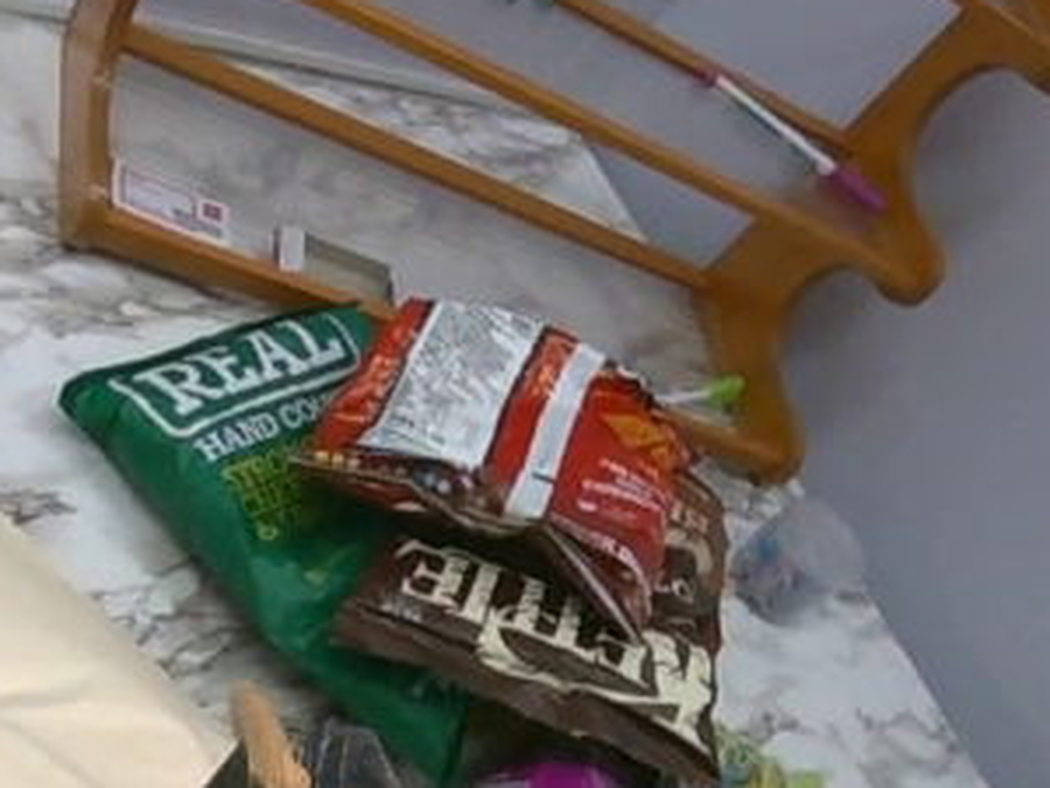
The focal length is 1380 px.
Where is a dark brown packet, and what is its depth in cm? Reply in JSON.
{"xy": [509, 635], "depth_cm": 54.9}
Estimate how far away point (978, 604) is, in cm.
88.1
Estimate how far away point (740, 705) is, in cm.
76.2
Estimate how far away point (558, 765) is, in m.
0.54
